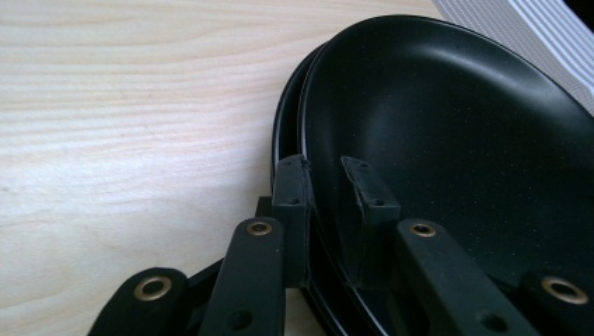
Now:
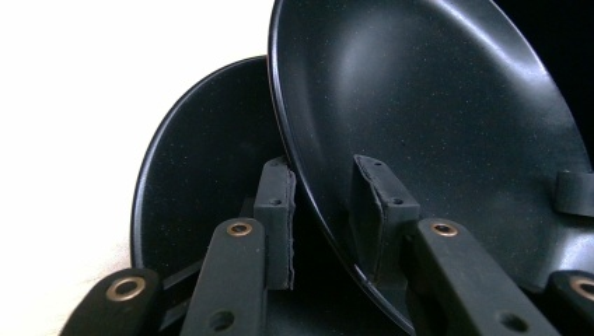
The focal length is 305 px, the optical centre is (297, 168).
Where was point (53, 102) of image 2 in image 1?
[159, 108]
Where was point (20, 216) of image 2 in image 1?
[163, 215]
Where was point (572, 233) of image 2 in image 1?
out of view
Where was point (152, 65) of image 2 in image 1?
[229, 59]
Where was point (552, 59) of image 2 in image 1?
out of view
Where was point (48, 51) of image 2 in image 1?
[141, 59]
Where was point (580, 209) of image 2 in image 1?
out of view
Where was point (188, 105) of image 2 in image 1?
[293, 97]
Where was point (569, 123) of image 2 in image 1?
out of view
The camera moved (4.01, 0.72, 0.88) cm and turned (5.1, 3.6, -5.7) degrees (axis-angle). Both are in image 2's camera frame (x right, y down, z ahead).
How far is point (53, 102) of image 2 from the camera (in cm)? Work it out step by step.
Match in image 1: (159, 108)
Lens distortion: small
Without the rotation = (159, 108) rotated by (-5.1, -3.6, 5.7) degrees = (143, 120)
Disparity in x = 143 − 53 = 90 px
Pixels from centre = 143 − 297 = -154 px
Depth = (focal length × move right − pixels from centre × move ahead) ÷ disparity = (305 × 4.01 − (-154) × 0.88) ÷ 90 = (1223.05 − (-135.52)) ÷ 90 = 1358.57 ÷ 90 = 15.1 cm
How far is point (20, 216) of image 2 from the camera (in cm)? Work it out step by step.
Match in image 1: (163, 215)
Lens distortion: small
Without the rotation = (163, 215) rotated by (-5.1, -3.6, 5.7) degrees = (131, 230)
Disparity in x = 131 − 20 = 111 px
Pixels from centre = 131 − 297 = -166 px
Depth = (focal length × move right − pixels from centre × move ahead) ÷ disparity = (305 × 4.01 − (-166) × 0.88) ÷ 111 = (1223.05 − (-146.08)) ÷ 111 = 1369.13 ÷ 111 = 12.3 cm
